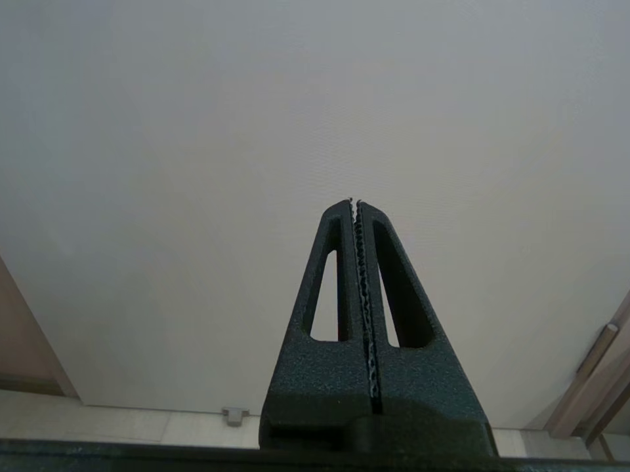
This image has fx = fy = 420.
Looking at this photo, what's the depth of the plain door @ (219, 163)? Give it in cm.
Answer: Looks like 49.8cm.
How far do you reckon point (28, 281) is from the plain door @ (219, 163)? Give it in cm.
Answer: roughly 39.6cm
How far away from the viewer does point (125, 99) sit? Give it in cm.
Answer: It's 46.0cm away.
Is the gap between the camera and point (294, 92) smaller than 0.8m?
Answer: yes
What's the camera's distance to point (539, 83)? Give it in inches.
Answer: Its depth is about 16.4in.
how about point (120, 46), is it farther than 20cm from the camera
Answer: yes
